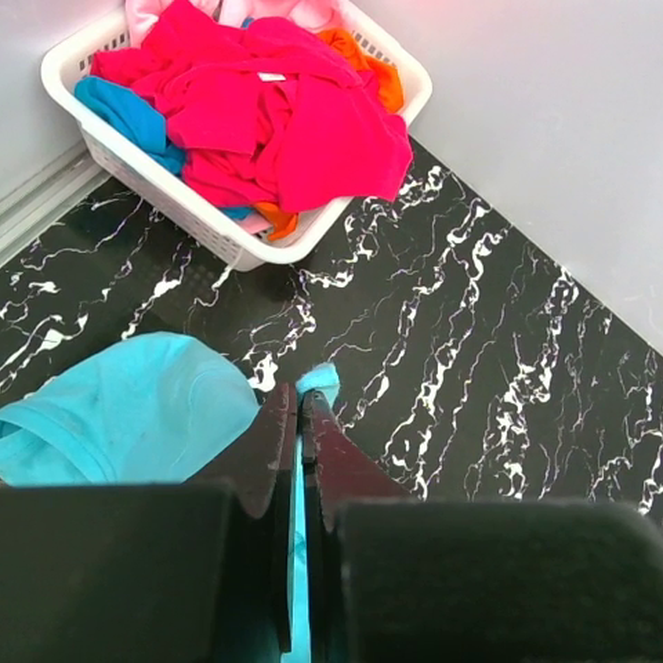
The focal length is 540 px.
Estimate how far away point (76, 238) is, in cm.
48.5
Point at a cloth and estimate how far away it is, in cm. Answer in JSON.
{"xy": [391, 95], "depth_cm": 59.8}
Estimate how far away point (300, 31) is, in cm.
55.3
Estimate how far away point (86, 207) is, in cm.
49.9
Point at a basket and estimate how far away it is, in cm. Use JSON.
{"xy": [178, 194], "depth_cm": 42.5}
